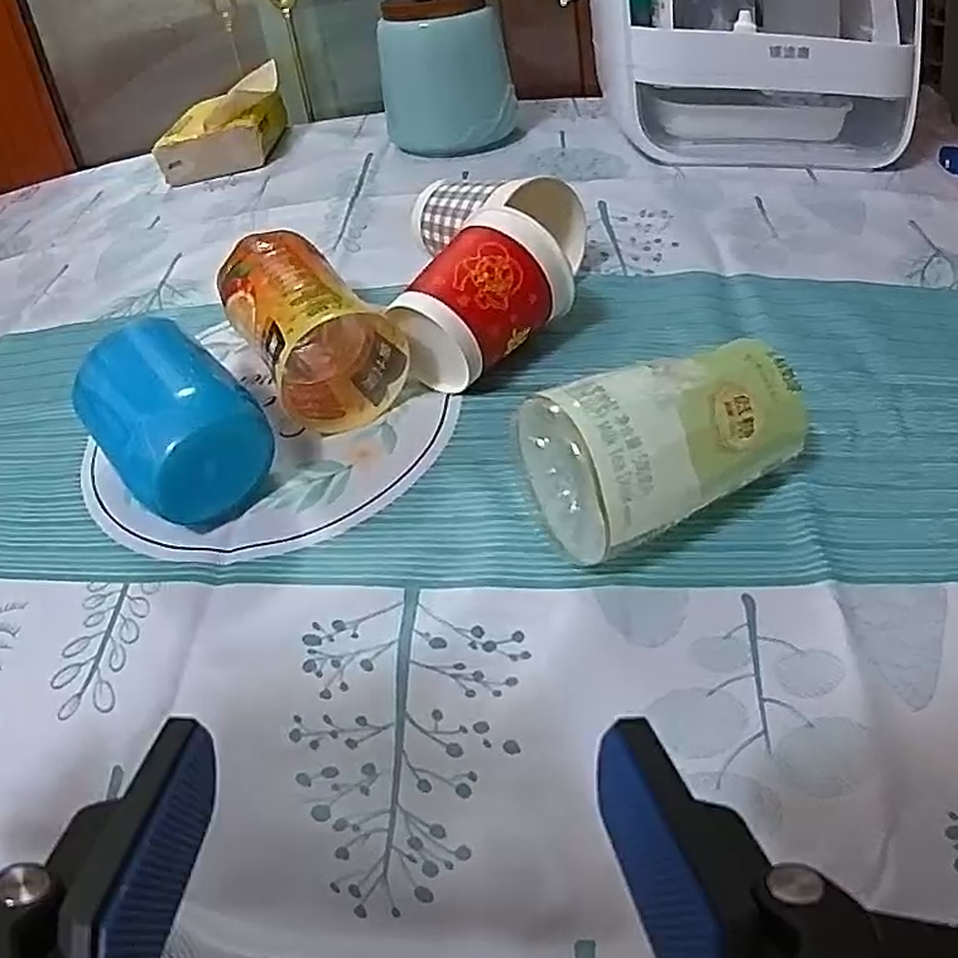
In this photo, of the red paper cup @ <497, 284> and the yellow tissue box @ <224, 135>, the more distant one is the yellow tissue box.
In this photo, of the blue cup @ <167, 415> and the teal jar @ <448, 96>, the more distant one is the teal jar.
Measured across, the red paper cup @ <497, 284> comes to 0.058 m.
